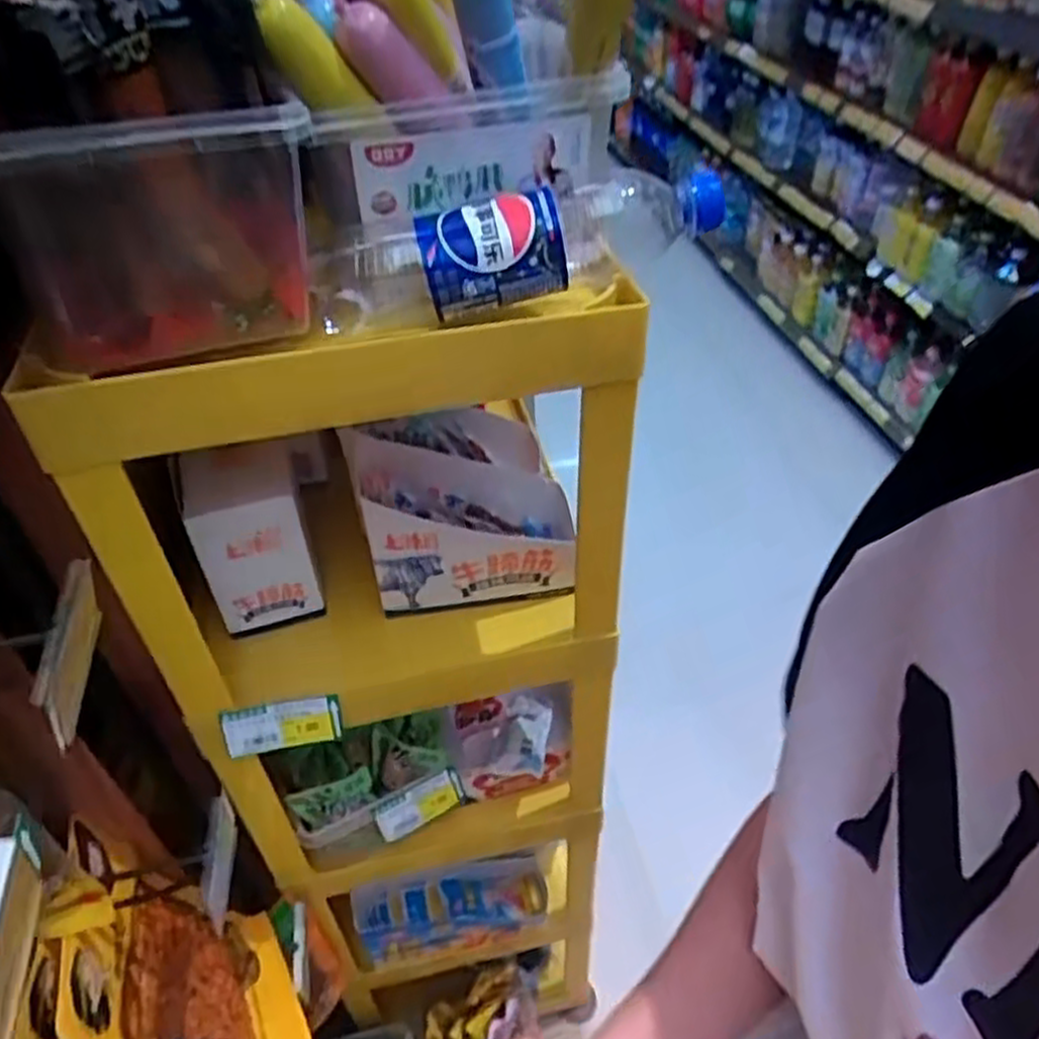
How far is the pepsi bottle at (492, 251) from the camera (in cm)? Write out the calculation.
Endpoints: (314, 301), (725, 196)
Physical size ≈ 24.1 cm
Size in pixels = √((725 − 314)² + (301 − 196)²) = 424 px
Focal length ≈ 800 px
Distance = focal length × physical size ÷ size in pixels = 800 × 24.1 ÷ 424 = 45.5 cm
